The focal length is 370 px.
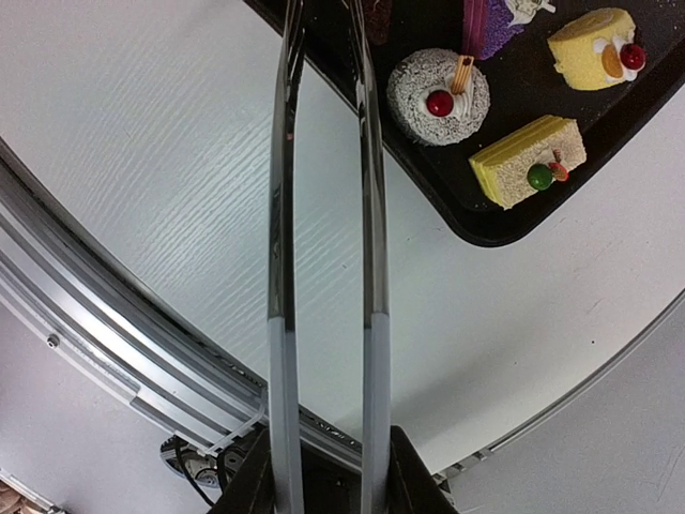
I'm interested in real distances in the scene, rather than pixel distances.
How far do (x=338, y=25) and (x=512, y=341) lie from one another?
0.866ft

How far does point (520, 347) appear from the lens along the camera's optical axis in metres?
0.281

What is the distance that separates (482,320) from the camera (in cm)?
26.4

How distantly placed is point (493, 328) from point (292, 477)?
238mm

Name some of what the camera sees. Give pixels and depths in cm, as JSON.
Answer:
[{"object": "yellow slice", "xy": [527, 161], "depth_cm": 17.7}, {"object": "metal rail", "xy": [97, 322], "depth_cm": 23.5}, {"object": "tray", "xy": [428, 165], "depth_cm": 20.6}, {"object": "yellow roll", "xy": [591, 48], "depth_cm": 14.2}, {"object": "grey cherry cake", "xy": [439, 99], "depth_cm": 15.8}]

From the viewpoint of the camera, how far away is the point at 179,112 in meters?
0.189

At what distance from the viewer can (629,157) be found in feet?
0.691

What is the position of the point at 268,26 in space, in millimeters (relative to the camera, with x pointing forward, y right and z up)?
(171, -37, 126)

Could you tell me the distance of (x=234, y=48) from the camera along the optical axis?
175 millimetres

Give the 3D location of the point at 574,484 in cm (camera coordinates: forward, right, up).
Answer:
(28.7, 25.9, -24.6)

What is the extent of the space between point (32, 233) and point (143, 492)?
338 mm

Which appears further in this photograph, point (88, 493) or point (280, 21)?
point (88, 493)

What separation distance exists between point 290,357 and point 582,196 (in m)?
0.248

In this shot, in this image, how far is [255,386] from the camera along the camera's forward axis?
0.287 metres

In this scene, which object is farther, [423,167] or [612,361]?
[612,361]

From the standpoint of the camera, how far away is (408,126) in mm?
184

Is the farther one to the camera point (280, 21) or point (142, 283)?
point (142, 283)

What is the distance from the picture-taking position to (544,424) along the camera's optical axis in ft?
1.188
